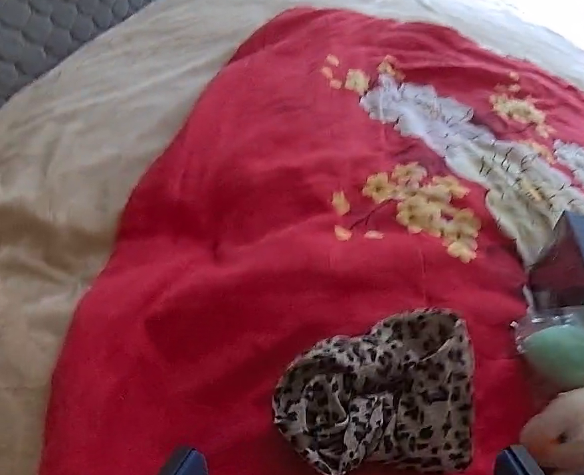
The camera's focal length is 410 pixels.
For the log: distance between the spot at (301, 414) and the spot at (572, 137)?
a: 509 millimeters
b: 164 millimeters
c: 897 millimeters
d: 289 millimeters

a: 509 millimeters

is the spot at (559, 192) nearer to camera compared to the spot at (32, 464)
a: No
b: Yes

a: No

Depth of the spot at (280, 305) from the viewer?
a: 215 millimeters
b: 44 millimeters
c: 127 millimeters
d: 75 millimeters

a: 215 millimeters

